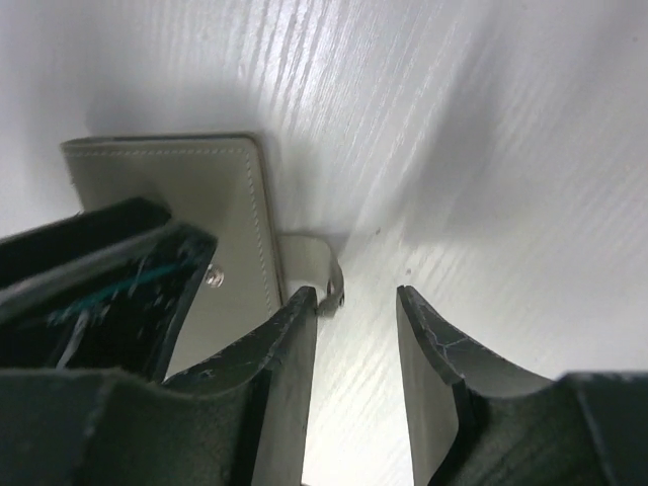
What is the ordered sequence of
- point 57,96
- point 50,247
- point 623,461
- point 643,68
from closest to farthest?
1. point 623,461
2. point 643,68
3. point 50,247
4. point 57,96

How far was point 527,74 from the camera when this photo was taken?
129 millimetres

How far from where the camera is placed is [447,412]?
63mm

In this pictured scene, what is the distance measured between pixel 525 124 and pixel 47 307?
0.467ft

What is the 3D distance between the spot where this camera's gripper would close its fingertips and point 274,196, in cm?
5.1

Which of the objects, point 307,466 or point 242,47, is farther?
point 307,466

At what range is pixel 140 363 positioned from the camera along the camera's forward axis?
0.399ft

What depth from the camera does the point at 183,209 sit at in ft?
0.566

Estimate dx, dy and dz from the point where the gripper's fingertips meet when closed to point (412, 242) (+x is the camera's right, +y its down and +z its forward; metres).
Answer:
(0.023, -0.017, 0.016)

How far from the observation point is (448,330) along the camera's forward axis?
100 millimetres

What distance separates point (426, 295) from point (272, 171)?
78 mm

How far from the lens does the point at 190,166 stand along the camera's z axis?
0.164m

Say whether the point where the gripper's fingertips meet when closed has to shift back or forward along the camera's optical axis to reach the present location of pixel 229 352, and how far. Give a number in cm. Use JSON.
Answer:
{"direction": "back", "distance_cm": 5.7}

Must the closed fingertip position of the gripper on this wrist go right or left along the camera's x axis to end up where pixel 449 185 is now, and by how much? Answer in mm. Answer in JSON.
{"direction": "right", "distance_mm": 33}

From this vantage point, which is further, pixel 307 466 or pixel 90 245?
pixel 307 466

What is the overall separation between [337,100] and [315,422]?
162 mm

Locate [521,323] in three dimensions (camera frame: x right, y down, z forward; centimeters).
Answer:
(8.0, 3.2, 17.0)

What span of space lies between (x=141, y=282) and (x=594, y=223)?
5.72 inches

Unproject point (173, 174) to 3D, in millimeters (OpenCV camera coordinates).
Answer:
(-55, -25, 167)

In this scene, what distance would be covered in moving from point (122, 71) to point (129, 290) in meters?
0.089

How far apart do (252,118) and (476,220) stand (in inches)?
3.47

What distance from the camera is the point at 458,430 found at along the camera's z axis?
0.056 metres

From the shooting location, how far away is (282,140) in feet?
0.523

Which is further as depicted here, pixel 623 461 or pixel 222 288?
pixel 222 288

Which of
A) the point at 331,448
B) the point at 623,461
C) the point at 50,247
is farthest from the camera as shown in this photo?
the point at 331,448

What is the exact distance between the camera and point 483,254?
160mm

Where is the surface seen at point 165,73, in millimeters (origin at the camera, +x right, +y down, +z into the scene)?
(-55, -60, 159)
